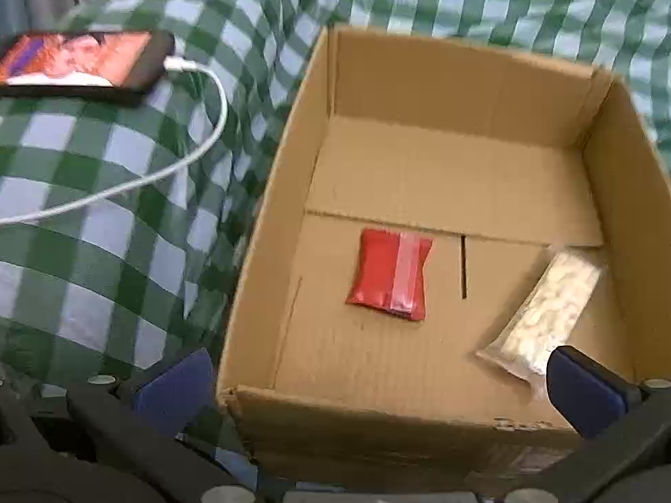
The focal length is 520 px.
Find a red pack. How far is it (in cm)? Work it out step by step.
Pixel: (391, 257)
Edges: (358, 265), (423, 279)
Span in the image = sqrt((423 - 358)^2 + (279 - 265)^2) = 66 px
True span ≈ 4.9 cm
Depth = focal length * true span / span in the image = 520 * 4.9 / 66 = 38.6 cm
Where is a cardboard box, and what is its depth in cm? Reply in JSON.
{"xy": [502, 154], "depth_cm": 49.4}
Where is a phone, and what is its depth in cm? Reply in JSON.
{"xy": [114, 66], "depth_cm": 31.1}
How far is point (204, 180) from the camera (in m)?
0.385
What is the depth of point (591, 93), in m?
0.447
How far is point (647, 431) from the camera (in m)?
0.075
